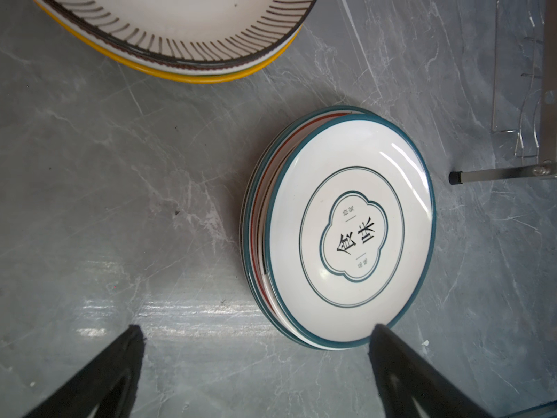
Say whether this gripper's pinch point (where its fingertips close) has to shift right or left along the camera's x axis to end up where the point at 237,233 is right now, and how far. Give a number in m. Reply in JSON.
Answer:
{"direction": "left", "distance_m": 0.027}

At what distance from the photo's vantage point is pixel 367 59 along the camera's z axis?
25.0cm

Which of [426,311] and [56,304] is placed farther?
[426,311]

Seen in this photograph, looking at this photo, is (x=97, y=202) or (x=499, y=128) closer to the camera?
(x=97, y=202)

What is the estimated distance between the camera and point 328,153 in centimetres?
18.8

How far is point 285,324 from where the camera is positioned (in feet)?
0.589

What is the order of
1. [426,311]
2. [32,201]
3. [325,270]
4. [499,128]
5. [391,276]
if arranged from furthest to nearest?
[499,128]
[426,311]
[391,276]
[325,270]
[32,201]

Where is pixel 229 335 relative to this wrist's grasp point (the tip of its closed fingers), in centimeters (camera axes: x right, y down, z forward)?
(-3.5, 5.3, 10.4)

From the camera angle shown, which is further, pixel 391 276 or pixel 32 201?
pixel 391 276

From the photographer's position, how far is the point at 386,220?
23.1 cm

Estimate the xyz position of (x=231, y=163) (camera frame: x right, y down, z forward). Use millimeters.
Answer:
(-40, -36, 191)

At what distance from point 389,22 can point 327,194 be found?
8.01 inches

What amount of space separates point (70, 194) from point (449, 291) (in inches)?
16.92

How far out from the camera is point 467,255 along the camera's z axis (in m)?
0.351

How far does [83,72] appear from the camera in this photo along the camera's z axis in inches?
5.61

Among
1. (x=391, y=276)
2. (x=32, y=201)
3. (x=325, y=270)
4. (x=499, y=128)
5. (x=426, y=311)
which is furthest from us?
(x=499, y=128)

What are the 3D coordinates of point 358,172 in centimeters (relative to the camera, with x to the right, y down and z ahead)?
(6.8, -3.0, 21.0)

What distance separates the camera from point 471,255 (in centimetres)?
35.5

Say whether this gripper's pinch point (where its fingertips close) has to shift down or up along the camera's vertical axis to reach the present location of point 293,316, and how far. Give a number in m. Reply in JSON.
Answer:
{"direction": "down", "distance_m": 0.026}

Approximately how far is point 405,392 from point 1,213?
0.736 feet

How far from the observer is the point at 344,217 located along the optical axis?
20.8cm

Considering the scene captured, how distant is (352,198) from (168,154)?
155 millimetres

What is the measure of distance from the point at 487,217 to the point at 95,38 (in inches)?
18.95

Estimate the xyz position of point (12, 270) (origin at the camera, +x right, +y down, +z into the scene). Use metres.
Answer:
(-0.166, 0.036, 0.132)

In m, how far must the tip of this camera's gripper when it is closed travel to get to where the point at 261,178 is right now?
0.102

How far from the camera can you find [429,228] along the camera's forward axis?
0.241 meters

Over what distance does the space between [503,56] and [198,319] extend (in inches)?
20.36
